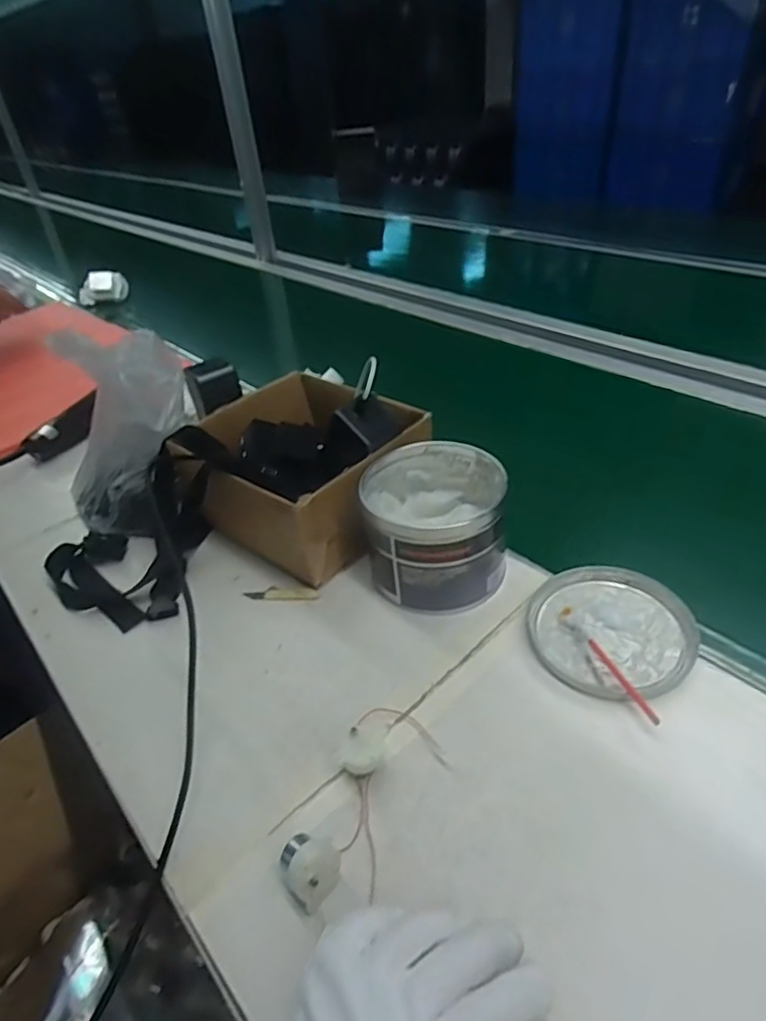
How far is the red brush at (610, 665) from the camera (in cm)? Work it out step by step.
Edge pixels: (561, 611), (655, 726)
Real size across the line of sight ≈ 11.8 cm
Size in the image = √((655 - 561)² + (726 - 611)²) = 149 px
Focal length ≈ 590 px
Depth = focal length × real size / size in the image = 590 × 11.8 / 149 = 46.7 cm
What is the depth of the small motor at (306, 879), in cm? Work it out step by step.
Edge pixels: (308, 834), (309, 915)
Real size across the line of sight ≈ 4.9 cm
Size in the image = √((309 - 308)² + (915 - 834)²) = 81 px
Depth = focal length × real size / size in the image = 590 × 4.9 / 81 = 35.7 cm
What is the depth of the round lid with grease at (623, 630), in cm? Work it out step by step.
Edge pixels: (526, 631), (699, 631)
Real size across the line of sight ≈ 14.5 cm
Size in the image = 699 - 526 = 173 px
Depth = focal length × real size / size in the image = 590 × 14.5 / 173 = 49.5 cm
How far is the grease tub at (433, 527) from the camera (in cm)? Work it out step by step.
Edge pixels: (433, 441), (433, 613)
Real size across the line of sight ≈ 15.9 cm
Size in the image = 613 - 441 = 172 px
Depth = focal length × real size / size in the image = 590 × 15.9 / 172 = 54.5 cm
